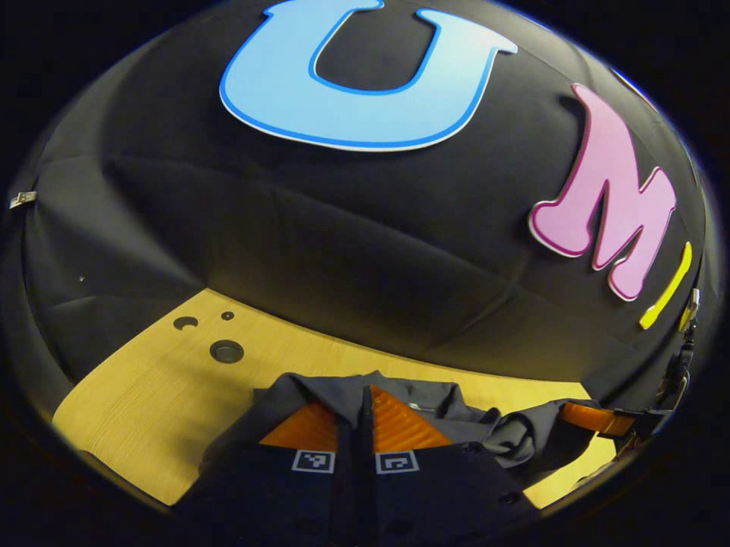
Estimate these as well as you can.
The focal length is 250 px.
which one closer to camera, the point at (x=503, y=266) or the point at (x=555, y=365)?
The point at (x=503, y=266).
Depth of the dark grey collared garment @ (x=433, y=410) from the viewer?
Around 31.9cm.
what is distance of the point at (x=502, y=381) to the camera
Around 42.1cm.
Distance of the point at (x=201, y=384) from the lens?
Around 24.4cm.
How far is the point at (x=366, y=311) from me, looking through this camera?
Around 35.5cm.
